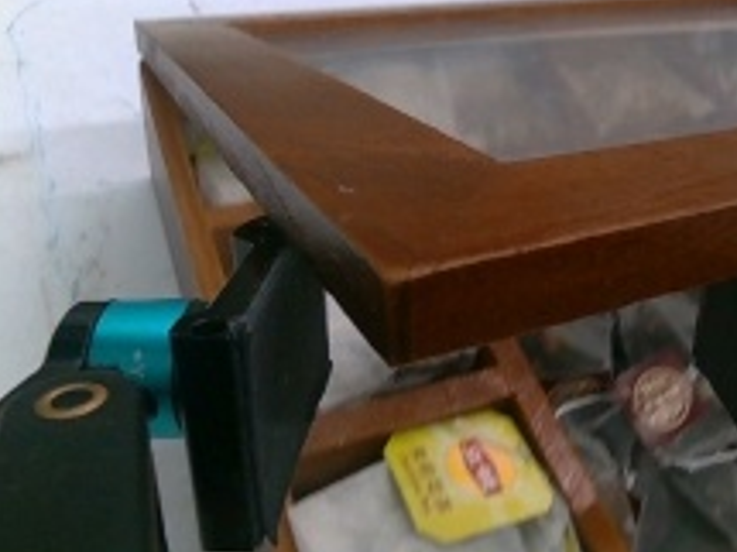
From the camera's viewpoint, is the tea bag at x=461, y=478 closer in than the spot at x=426, y=207?
Answer:
No.
From this vantage point, how far off is the spot at x=29, y=416? Answer in millimetres. Roughly is fine.
Answer:
Approximately 67 millimeters.
Give me the range from the camera to the spot at x=131, y=80. Answer in millimetres. Roughly is fine.
Answer:
Approximately 295 millimeters.
Estimate the camera's range to the spot at x=118, y=108. Answer in millimetres. Roughly is fine.
Answer:
Approximately 286 millimeters.
Which is further into the scene, the spot at x=118, y=36 or the spot at x=378, y=156?
Answer:
The spot at x=118, y=36.
What's the range from the camera to the spot at x=56, y=210? Answer in millimetres. Roughly is fine.
Answer:
Approximately 254 millimeters.
